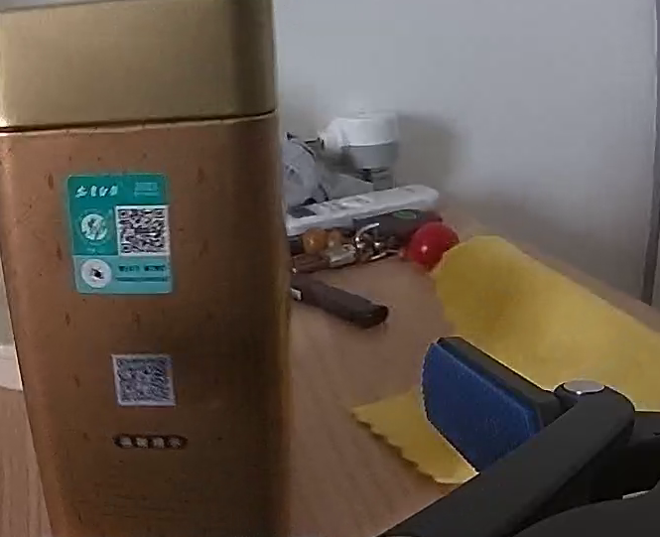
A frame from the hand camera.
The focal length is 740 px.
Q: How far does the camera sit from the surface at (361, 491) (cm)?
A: 31.0 centimeters.
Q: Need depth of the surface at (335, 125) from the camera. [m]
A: 0.674 meters.
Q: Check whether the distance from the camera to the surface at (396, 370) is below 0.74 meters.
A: Yes.
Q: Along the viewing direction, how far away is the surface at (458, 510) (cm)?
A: 7.7 centimeters.
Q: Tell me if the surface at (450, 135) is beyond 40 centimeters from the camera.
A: Yes.
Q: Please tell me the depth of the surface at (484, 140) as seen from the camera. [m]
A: 0.755 meters.
